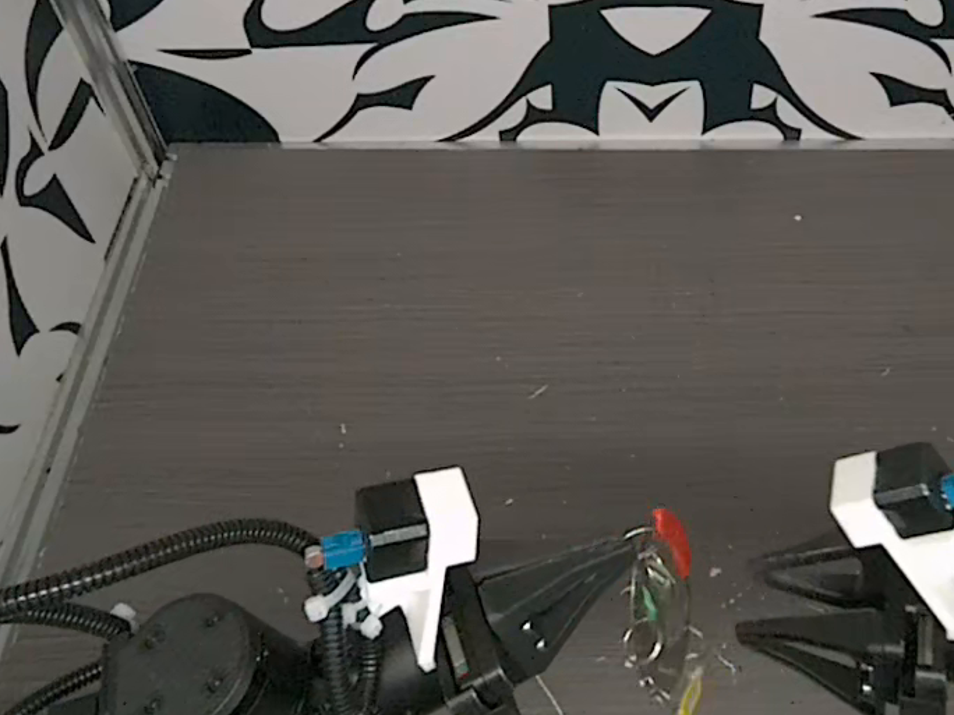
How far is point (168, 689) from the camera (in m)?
0.421
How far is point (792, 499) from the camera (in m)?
0.468
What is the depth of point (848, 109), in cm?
124.2
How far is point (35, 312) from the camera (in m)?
1.049
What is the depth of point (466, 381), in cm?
103.0
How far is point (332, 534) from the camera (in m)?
0.435
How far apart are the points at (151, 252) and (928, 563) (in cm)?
97.1
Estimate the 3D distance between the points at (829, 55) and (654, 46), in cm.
19.8
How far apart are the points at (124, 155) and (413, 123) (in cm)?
34.2
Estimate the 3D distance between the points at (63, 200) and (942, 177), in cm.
97.8
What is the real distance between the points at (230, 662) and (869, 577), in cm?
30.8
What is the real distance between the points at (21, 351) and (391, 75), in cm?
47.1
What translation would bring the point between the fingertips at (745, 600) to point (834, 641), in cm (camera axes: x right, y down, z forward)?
3.4, 0.2, -5.4
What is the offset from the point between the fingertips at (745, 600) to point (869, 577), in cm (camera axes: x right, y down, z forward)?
6.3, -1.3, -0.4
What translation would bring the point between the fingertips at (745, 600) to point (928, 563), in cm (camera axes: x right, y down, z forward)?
8.2, -3.1, -4.1
